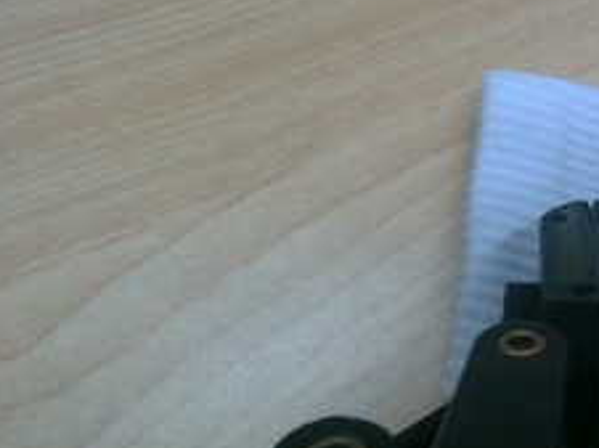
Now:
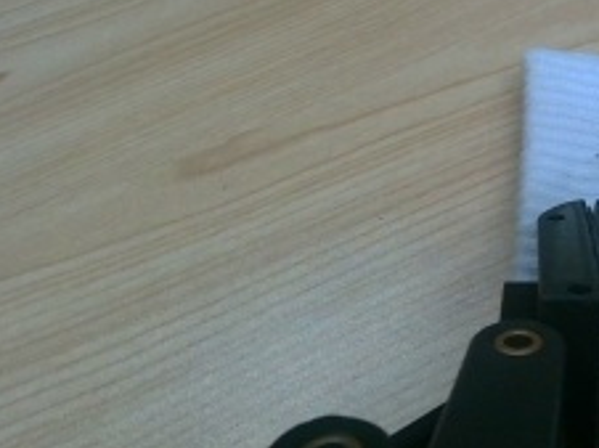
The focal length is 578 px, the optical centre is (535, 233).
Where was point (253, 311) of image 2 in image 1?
out of view
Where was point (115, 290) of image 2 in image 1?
out of view
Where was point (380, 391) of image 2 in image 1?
[407, 38]
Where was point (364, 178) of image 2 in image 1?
out of view
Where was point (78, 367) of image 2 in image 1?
[157, 23]
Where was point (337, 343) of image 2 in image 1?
[371, 10]
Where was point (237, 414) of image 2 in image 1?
[293, 51]
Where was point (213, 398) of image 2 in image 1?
[273, 42]
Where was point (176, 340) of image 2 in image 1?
[238, 8]
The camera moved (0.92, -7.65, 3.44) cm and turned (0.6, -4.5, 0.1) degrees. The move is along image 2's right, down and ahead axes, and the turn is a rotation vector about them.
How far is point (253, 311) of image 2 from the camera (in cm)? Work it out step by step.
Match in image 1: out of view, so can't triangulate
Depth: about 11.7 cm
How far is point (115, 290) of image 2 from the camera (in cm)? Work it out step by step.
Match in image 1: out of view, so can't triangulate
Depth: about 12.0 cm
